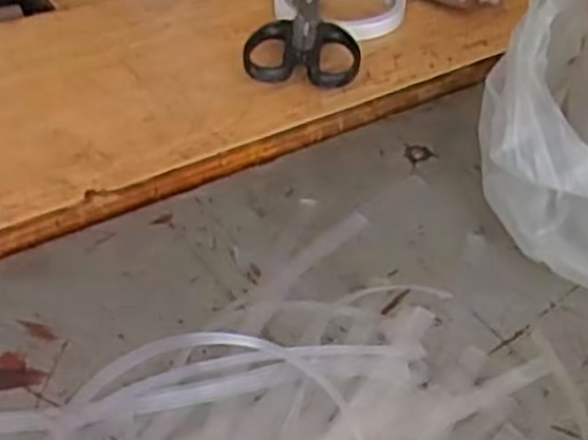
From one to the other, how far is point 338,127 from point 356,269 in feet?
0.408

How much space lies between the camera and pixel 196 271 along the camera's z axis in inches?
15.39

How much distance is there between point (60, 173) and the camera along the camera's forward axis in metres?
0.428

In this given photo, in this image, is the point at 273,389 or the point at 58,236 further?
the point at 58,236

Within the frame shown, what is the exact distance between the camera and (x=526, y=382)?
337 millimetres

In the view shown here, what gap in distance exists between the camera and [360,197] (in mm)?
435

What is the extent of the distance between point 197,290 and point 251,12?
277 millimetres

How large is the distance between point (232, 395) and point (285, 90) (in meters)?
0.226

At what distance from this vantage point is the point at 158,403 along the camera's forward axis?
12.83 inches

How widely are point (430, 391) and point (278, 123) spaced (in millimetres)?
199

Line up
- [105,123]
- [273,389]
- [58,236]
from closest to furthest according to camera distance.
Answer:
1. [273,389]
2. [58,236]
3. [105,123]

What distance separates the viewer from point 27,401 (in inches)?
13.13

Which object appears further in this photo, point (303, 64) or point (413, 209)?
point (303, 64)

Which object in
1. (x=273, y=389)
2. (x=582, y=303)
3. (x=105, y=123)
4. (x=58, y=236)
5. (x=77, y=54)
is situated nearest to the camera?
(x=273, y=389)

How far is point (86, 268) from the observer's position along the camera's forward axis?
392 millimetres

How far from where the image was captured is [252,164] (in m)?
0.459

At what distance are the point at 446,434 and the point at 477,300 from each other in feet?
0.276

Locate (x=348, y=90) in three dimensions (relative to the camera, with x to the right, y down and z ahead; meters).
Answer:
(0.035, -0.082, 0.494)

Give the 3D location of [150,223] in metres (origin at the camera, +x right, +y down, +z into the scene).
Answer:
(-0.076, 0.002, 0.417)

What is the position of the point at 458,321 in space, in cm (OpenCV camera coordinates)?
(7.7, 4.7, 36.6)

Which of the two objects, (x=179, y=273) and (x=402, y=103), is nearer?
(x=179, y=273)

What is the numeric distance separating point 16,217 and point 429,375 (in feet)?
0.723

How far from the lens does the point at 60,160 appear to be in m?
0.436
